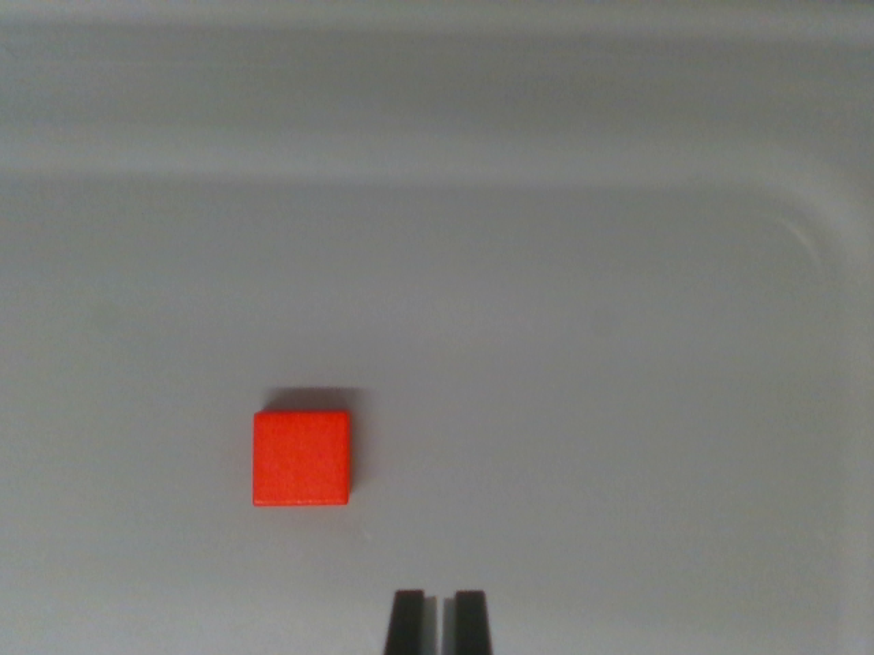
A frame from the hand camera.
### I need the width of the red block located at x=302, y=446. A rough figure will do.
~0.04 m.

